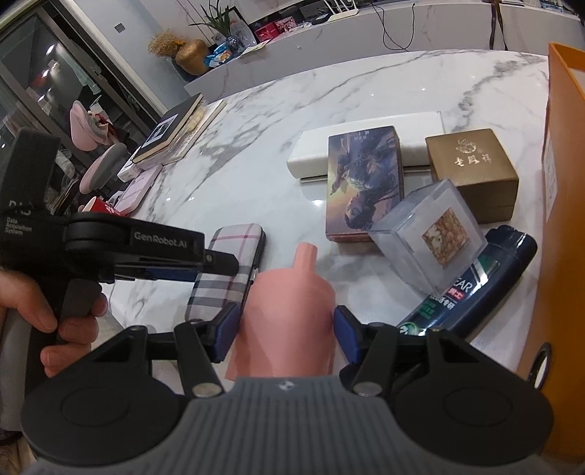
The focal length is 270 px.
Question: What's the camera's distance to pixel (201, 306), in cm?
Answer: approx. 22.1 centimeters

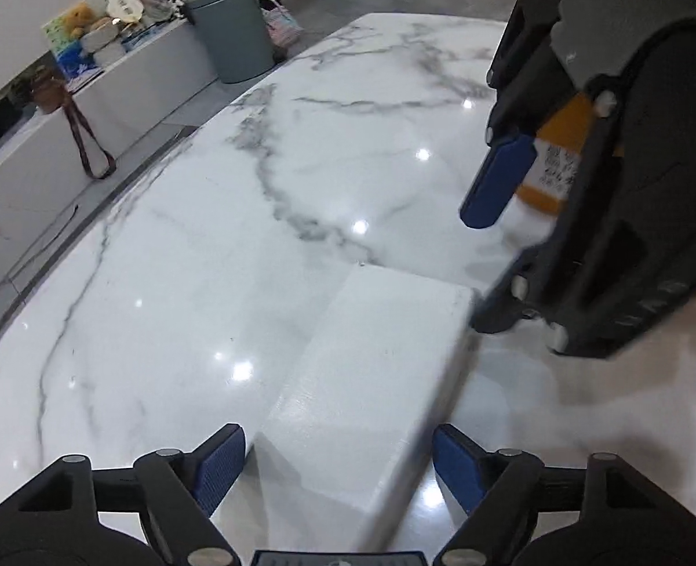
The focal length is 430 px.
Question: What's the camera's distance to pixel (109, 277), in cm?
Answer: approx. 28.4 centimeters

